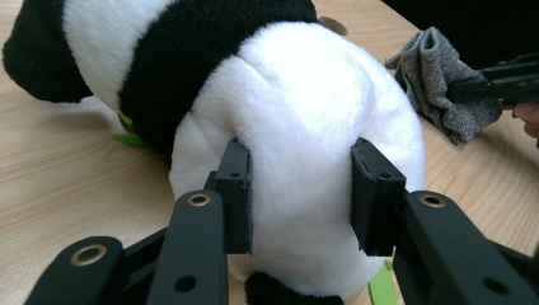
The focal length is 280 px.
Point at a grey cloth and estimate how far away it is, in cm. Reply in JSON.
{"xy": [427, 66], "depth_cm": 30.0}
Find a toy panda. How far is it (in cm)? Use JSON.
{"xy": [218, 70], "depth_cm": 9.5}
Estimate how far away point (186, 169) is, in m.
0.110
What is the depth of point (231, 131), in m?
0.099
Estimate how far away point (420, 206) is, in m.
0.070
